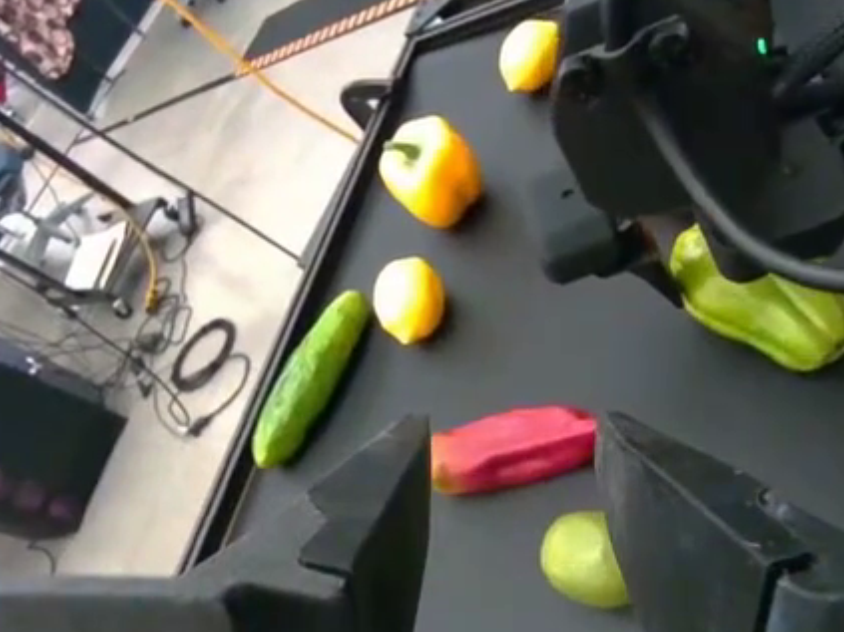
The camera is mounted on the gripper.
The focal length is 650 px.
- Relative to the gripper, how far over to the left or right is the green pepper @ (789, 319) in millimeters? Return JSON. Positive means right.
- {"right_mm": 157}
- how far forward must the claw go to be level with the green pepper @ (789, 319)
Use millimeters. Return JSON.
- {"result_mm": 211}
